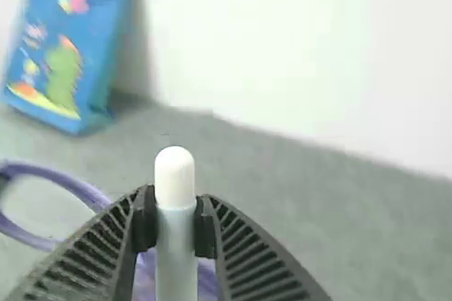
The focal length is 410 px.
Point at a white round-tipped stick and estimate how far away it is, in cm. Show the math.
Location: (177, 296)
Endpoints: (157, 243), (193, 243)
Apparent size = 193 - 157 = 36 px
Actual size: about 1.1 cm
Depth = focal length * actual size / apparent size = 410 * 1.1 / 36 = 12.5 cm
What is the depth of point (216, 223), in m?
0.11
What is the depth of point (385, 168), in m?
0.49
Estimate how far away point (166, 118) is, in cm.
60.8
